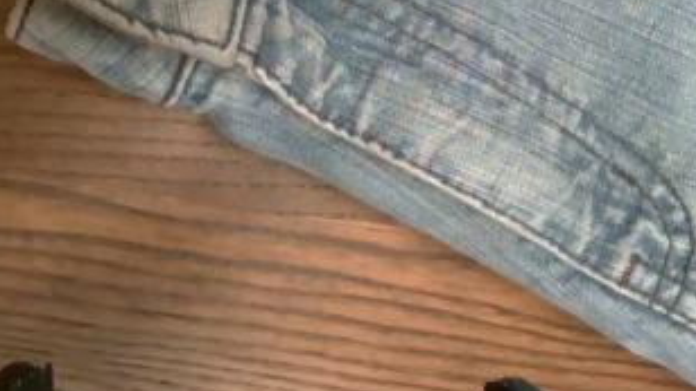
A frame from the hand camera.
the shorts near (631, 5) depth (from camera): 17.9 cm
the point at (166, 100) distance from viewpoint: 16.4 cm
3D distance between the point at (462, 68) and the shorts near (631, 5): 4.5 cm
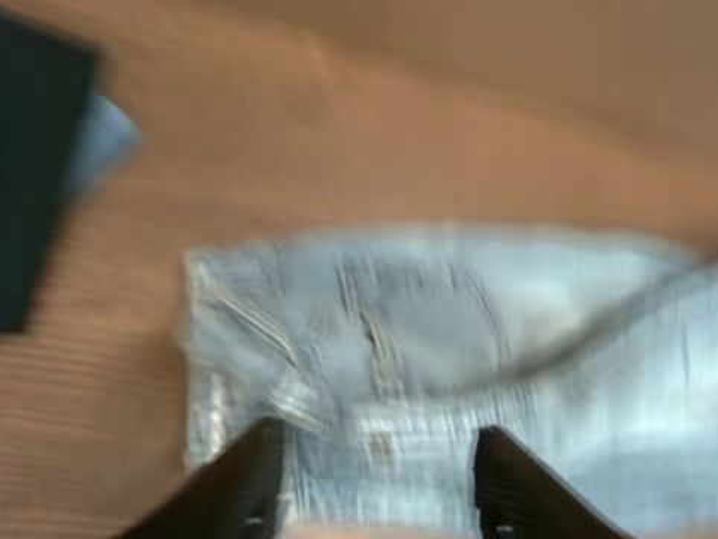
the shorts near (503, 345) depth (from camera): 36.6 cm
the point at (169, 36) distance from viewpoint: 38.7 cm
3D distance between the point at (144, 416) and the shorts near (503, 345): 25.2 cm
